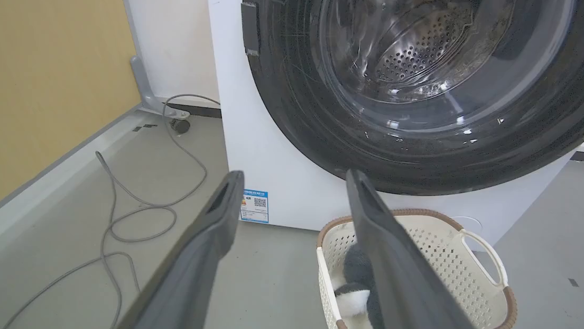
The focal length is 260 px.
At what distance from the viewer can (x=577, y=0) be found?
27.5 cm

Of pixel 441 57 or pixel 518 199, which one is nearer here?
pixel 441 57

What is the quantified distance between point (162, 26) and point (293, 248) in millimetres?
872

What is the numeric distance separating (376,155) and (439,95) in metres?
0.15

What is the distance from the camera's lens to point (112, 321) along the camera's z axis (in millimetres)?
493

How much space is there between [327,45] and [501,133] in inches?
11.62

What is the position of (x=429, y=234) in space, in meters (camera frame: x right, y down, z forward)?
(0.291, 0.149, 0.535)

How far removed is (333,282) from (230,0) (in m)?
0.52

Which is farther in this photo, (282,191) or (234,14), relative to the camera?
(282,191)

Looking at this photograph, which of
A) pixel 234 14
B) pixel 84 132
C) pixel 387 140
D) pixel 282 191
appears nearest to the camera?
pixel 234 14

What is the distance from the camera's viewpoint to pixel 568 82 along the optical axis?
30.8 cm

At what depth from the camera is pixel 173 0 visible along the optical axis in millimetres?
845

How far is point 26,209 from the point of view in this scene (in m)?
0.67

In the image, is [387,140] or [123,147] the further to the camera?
[123,147]

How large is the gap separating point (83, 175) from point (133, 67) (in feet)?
1.35

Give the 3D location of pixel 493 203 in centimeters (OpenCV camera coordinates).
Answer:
(40.3, 7.9, 49.4)

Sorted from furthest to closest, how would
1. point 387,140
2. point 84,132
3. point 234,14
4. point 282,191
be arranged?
1. point 84,132
2. point 282,191
3. point 387,140
4. point 234,14

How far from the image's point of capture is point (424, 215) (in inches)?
20.50

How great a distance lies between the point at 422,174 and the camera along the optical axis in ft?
1.40

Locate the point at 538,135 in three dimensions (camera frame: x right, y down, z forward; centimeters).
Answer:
(36.1, -4.2, 35.2)

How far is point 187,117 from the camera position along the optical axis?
3.335 ft

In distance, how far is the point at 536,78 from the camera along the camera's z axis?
33.1 centimetres

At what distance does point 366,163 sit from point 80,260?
0.67m
